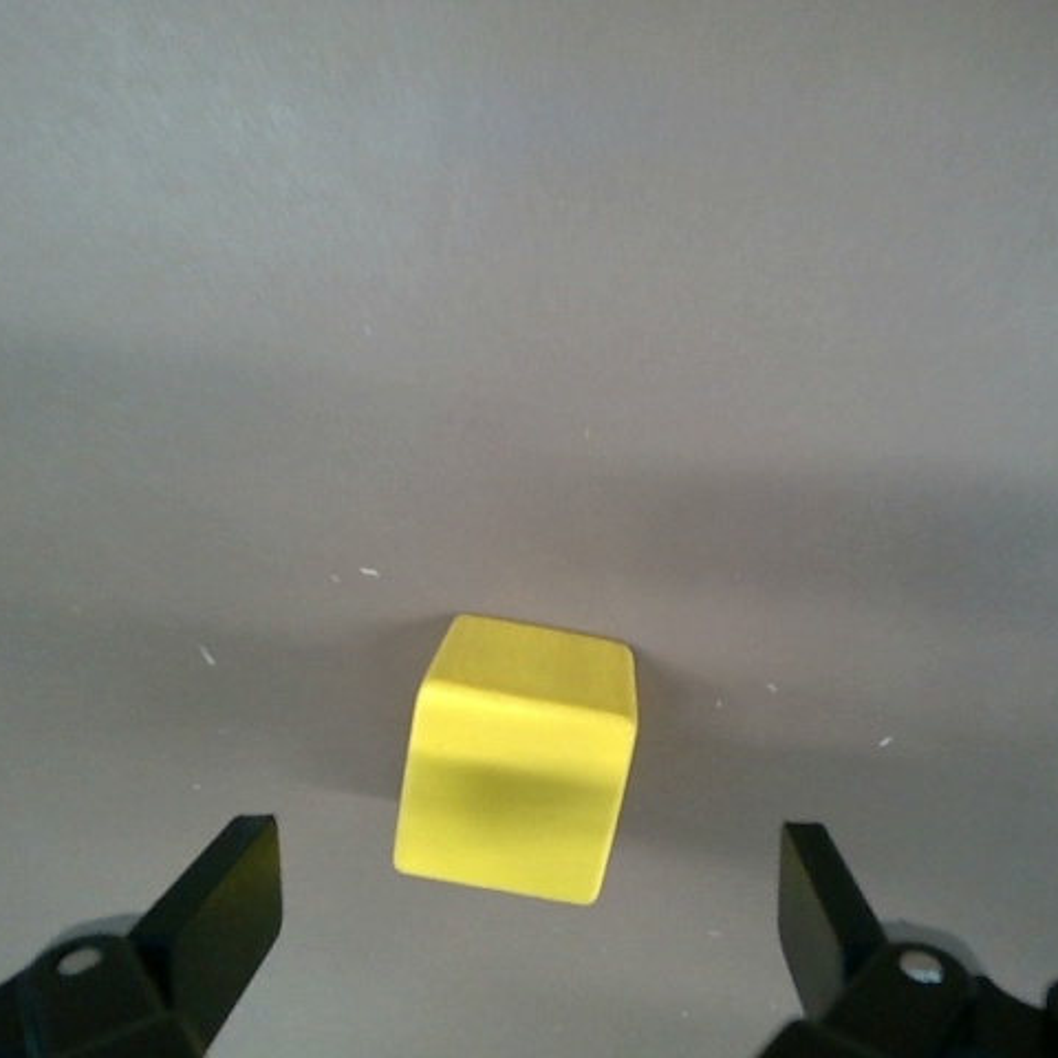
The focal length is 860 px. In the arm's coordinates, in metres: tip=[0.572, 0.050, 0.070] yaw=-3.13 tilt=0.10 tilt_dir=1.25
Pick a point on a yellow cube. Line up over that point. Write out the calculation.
Yellow cube: pixel (527, 710)
Going straight down, the gripper lands at: (548, 774)
Error right in the picture ≈ -0.004 m
Error up in the picture ≈ 0.014 m
Picture right, in the arm's axes = (cos(yaw), sin(yaw)) = (cos(-3.13), sin(-3.13)) = (-1.000, -0.012)
Picture up, in the arm's axes = (-sin(yaw), cos(yaw)) = (0.012, -1.000)
Move = error right · picture right + error up · picture up = -0.004 · (-1.000, -0.012) + 0.014 · (0.012, -1.000) = (0.004, -0.014) m
New position = tip + move = (0.572, 0.050) + (0.004, -0.014) = (0.576, 0.036) m
Distance to move = √(0.004² + (-0.014)²) = 0.015 m
Lined up before moving (within 0.02 m)? 0.015 < 0.02, so yes
